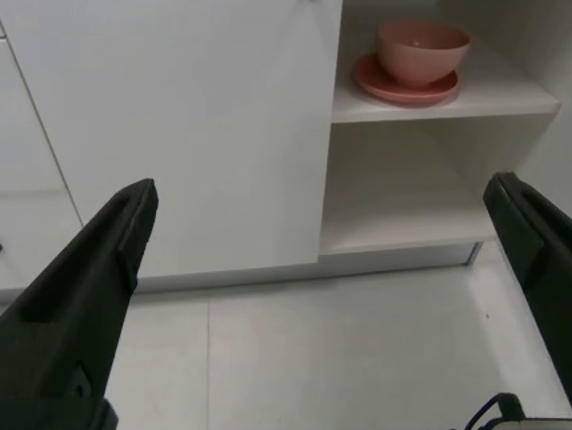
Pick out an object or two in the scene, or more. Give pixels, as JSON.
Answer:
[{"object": "pink bowl", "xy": [422, 50]}]

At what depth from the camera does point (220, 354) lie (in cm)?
79.0

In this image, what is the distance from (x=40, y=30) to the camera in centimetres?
50.6

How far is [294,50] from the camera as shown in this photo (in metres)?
0.55

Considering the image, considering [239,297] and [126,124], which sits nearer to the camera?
[126,124]

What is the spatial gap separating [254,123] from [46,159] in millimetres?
295

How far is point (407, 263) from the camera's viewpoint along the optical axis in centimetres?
92.6

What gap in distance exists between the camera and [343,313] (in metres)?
0.85

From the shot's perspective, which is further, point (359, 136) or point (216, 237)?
point (359, 136)

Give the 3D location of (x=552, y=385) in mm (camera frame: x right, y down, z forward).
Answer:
(472, 301, 753)

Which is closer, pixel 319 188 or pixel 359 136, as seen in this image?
pixel 319 188

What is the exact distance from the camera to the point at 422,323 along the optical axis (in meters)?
0.84

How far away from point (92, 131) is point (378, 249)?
53.7 centimetres

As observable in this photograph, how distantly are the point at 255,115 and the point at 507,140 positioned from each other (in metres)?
0.50

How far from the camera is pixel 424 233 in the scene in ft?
2.82

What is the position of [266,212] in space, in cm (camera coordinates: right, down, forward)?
(-3.2, -0.3, 71.5)

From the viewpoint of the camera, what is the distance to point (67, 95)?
557 mm

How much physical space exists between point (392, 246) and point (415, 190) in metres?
0.16
